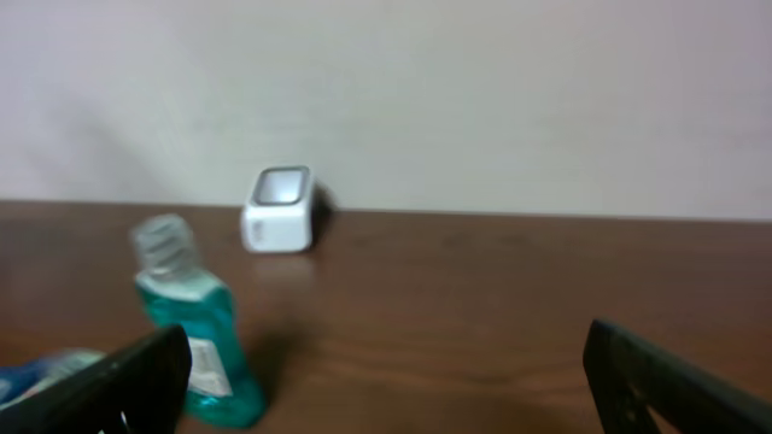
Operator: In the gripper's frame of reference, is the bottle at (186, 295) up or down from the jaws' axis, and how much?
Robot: down: 77 mm
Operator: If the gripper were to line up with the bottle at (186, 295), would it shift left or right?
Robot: left
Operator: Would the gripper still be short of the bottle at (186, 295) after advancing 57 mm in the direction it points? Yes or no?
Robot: yes
